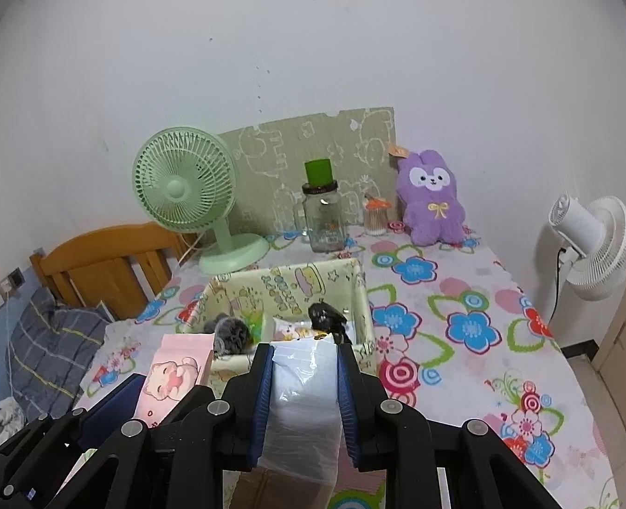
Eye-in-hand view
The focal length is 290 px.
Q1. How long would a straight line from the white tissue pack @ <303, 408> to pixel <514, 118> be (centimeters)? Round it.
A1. approx 78 centimeters

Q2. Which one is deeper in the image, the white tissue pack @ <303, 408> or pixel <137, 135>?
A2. Pixel <137, 135> is deeper.

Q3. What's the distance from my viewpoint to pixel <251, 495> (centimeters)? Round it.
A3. The depth is 8 centimeters.

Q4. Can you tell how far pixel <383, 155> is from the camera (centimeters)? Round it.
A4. Its depth is about 62 centimeters.

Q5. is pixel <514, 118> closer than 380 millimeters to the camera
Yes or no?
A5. no

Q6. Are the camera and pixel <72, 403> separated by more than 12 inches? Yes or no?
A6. yes

